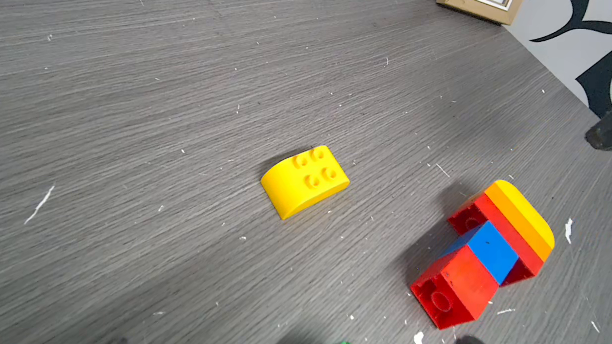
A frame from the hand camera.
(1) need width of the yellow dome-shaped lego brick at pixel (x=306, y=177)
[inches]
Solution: 1.4 in.
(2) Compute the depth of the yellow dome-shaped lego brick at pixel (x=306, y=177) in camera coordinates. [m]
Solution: 0.230 m.
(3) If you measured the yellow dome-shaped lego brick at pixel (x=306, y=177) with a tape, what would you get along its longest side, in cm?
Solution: 5.7 cm.
